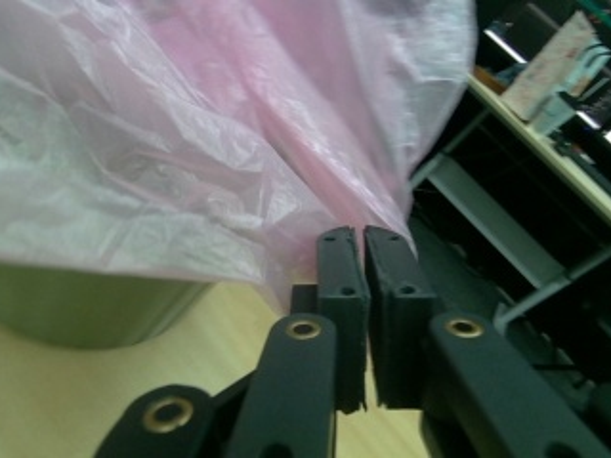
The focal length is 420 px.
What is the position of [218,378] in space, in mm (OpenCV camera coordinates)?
(-60, 105, 293)

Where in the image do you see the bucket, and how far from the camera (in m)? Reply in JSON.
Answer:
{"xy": [81, 306], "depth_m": 0.228}

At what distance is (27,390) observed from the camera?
22.9cm

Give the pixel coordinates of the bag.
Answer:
[157, 144]

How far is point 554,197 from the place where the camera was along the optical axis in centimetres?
172.1

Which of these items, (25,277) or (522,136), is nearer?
(25,277)

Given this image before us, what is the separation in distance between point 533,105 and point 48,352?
1.436 metres

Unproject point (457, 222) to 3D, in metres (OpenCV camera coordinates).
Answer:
(0.784, -0.035, 2.109)

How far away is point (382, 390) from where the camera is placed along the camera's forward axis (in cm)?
7.8

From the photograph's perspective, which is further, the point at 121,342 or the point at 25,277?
the point at 121,342

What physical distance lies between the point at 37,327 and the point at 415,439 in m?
0.300

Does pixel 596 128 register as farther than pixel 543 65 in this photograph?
Yes

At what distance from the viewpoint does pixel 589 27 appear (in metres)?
1.183

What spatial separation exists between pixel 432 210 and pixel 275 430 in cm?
220.5

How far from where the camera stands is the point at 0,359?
0.760 feet

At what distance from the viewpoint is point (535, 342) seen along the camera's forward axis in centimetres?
193.2

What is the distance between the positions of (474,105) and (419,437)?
1.643 metres

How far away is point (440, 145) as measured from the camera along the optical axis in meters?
1.846

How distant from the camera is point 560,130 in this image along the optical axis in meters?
1.488
